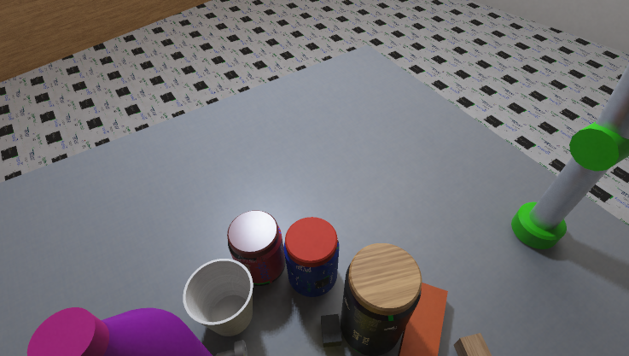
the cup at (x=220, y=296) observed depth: 50cm
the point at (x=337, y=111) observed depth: 77cm
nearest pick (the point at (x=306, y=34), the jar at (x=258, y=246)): the jar at (x=258, y=246)
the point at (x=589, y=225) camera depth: 58cm
